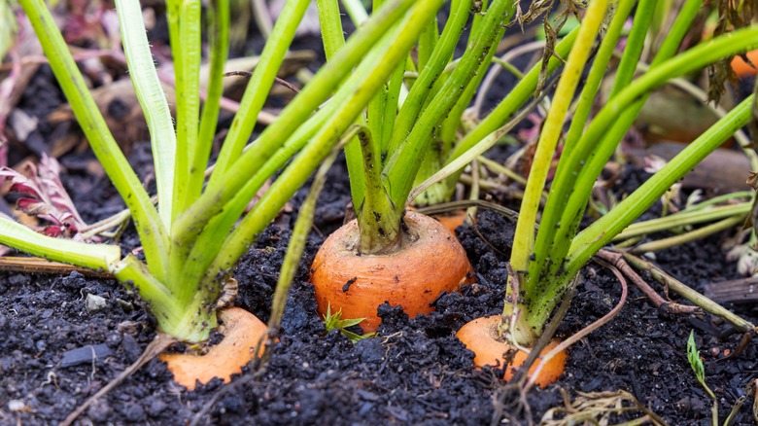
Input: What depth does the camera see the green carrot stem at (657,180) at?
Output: approximately 29.4 centimeters
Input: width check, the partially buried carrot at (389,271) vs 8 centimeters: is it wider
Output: no
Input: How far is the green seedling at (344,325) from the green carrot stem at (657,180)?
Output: approximately 9.6 centimeters
